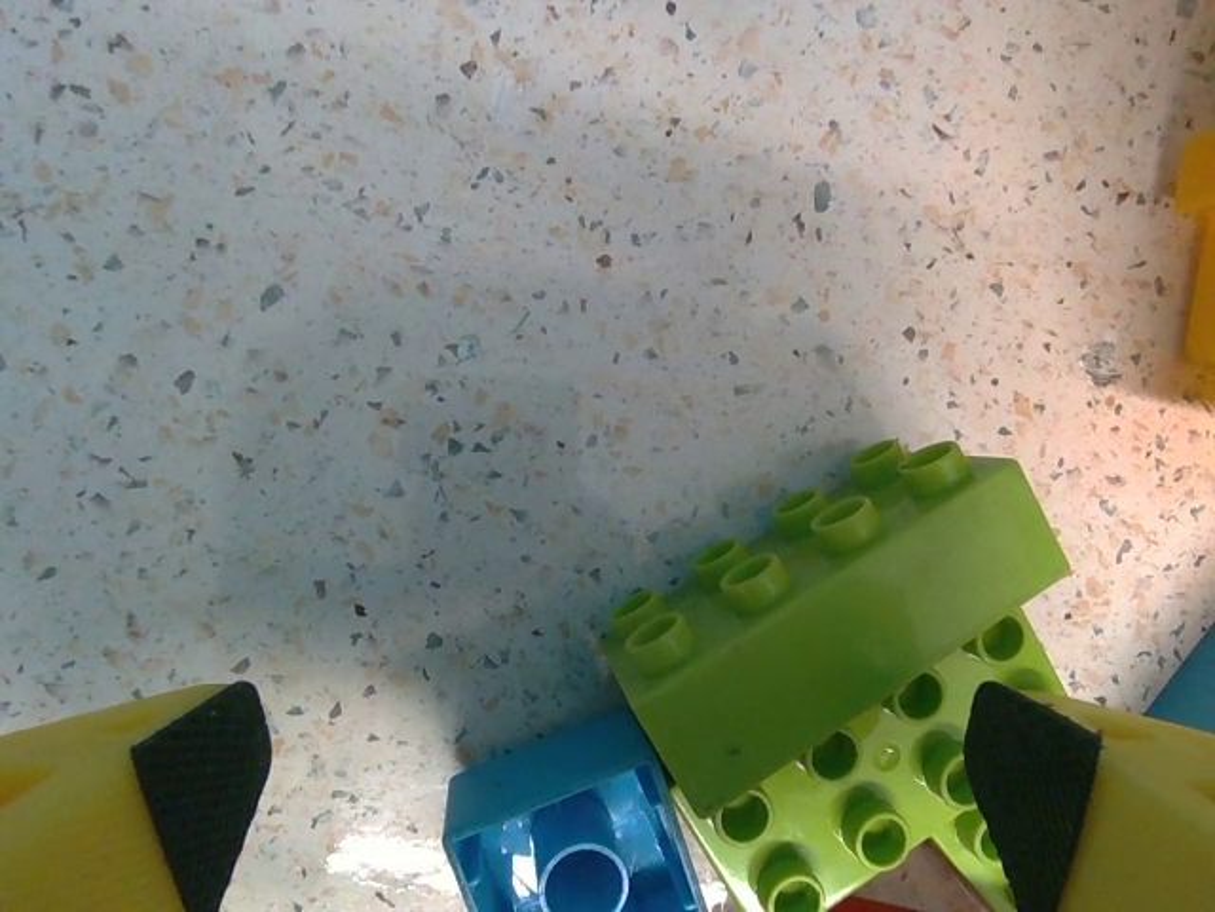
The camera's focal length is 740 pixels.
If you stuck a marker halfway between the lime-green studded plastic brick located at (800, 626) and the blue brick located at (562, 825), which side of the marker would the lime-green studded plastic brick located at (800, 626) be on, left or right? right
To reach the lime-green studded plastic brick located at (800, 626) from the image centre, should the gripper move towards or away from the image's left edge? away from
